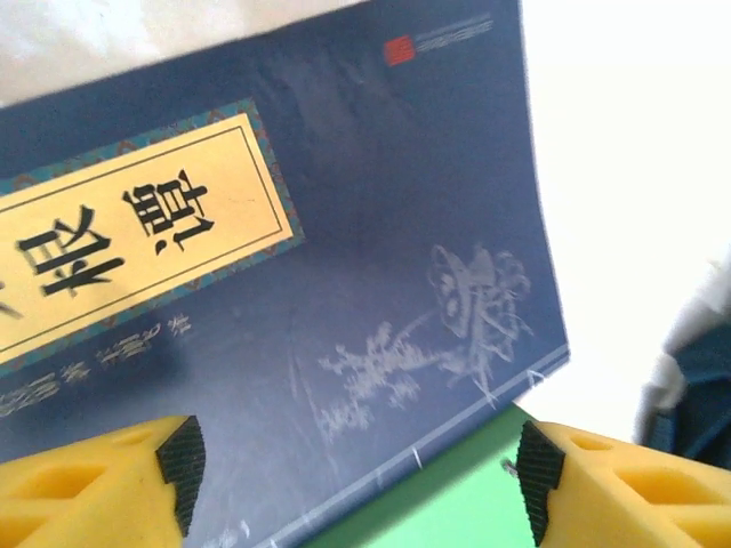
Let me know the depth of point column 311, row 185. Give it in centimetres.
~12.3 centimetres
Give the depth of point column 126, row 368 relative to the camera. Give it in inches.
~4.4 inches
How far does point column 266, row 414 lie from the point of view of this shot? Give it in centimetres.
~12.9 centimetres
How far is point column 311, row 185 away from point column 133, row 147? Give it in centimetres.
~4.4 centimetres
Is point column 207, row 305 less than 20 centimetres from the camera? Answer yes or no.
yes
